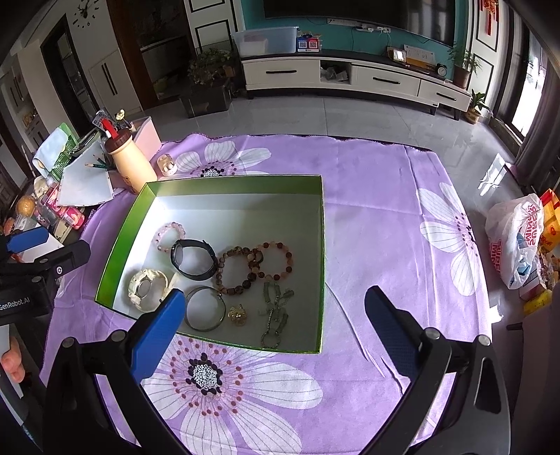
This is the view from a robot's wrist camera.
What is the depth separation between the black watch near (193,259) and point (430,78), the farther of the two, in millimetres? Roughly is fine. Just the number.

769

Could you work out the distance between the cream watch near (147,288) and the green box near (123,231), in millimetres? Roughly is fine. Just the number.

89

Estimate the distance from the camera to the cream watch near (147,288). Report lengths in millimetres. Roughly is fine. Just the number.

259

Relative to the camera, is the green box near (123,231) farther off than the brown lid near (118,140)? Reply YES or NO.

NO.

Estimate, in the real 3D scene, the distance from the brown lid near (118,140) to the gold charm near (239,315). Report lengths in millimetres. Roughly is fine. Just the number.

367

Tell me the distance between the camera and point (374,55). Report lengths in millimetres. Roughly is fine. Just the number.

1238

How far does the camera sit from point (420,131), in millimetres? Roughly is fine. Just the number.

1221

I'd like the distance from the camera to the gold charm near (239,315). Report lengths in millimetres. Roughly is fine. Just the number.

241

